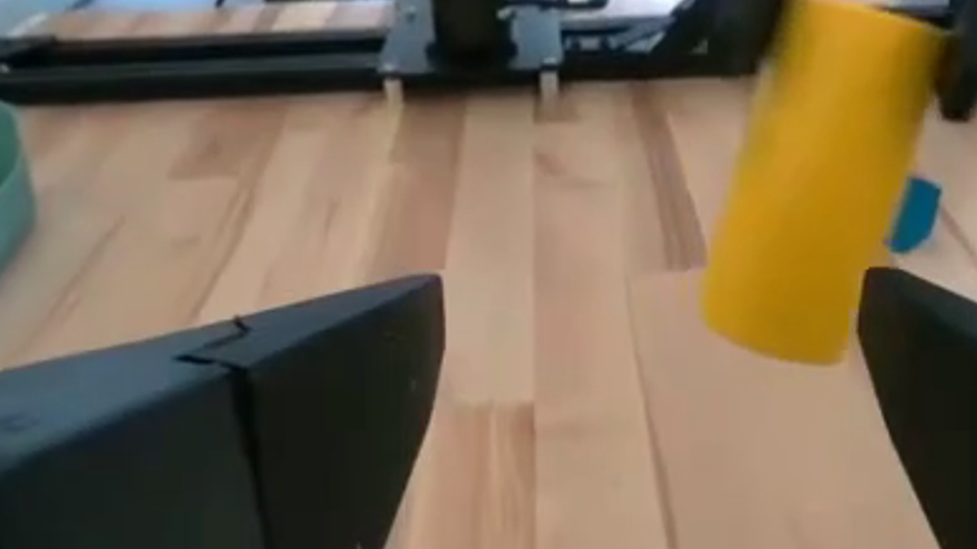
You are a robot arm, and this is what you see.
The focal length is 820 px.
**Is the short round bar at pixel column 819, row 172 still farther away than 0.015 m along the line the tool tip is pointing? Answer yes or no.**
Yes

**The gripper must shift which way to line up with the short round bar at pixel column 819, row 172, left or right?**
Right

